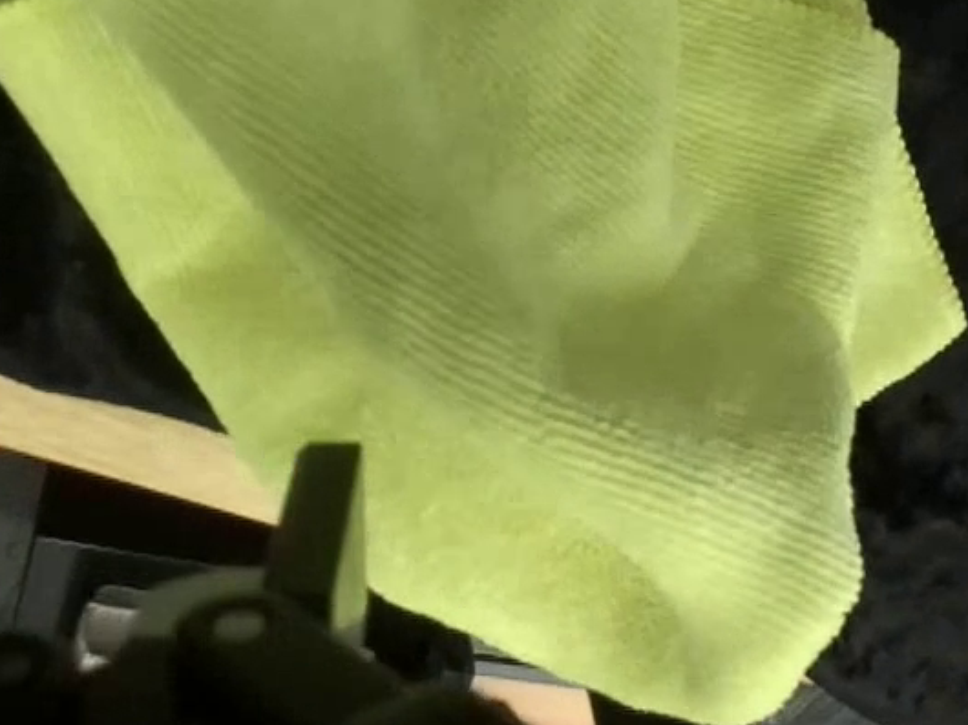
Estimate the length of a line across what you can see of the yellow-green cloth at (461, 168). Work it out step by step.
Real size ~ 13.7 cm
Edge pixels: (127, 278), (879, 32)
Apparent size = sqrt((879 - 127)**2 + (278 - 32)**2) = 791 px
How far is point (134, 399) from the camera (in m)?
0.268
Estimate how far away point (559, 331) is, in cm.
19.9
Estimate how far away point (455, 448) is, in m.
0.200
